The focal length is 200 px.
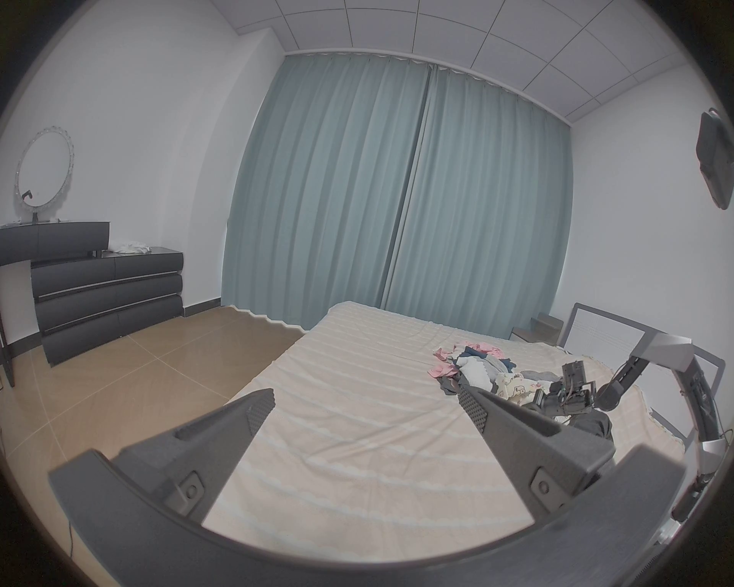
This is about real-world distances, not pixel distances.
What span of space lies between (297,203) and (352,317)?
1132mm

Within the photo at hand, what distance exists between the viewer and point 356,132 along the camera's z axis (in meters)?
1.41

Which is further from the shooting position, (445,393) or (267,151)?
(267,151)

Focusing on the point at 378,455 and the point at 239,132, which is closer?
the point at 378,455

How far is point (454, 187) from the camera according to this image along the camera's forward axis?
1.46 m

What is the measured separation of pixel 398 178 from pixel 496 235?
0.97 metres

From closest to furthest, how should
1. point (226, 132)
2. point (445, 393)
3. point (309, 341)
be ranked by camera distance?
point (445, 393) → point (309, 341) → point (226, 132)

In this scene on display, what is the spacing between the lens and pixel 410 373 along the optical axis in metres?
0.67

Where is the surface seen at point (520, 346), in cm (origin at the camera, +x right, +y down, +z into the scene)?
(113.0, 39.0, 120.4)

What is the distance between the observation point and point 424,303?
165.2 cm

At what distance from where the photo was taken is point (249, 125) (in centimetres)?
136.4

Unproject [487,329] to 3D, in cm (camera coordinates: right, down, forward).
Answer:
(111.6, 33.4, 164.2)

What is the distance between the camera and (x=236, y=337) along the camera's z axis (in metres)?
1.34

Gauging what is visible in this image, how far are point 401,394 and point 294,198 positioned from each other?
1.68 m

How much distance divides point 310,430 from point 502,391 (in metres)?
0.57

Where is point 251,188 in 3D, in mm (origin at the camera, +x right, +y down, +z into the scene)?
(-1063, -974, 1545)

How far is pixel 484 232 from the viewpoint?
4.951 feet

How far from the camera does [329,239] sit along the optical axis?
161.4 centimetres

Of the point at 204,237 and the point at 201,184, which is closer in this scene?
the point at 201,184

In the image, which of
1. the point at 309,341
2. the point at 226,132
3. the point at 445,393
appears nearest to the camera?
the point at 445,393

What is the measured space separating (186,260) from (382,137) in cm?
194.0

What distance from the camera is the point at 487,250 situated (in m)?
1.53

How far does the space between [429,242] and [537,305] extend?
1328 millimetres
